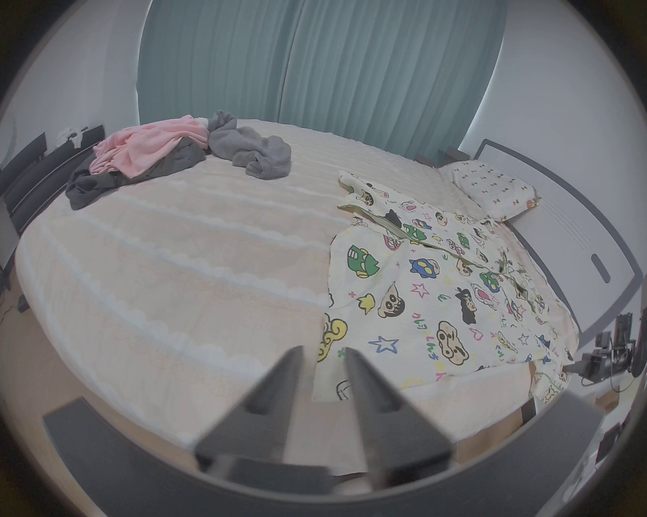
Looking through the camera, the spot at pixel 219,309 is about 5.5 inches away.
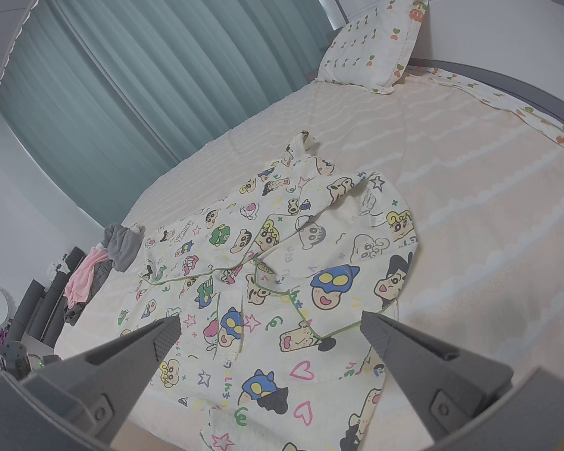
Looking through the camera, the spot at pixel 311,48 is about 45.5 inches away.
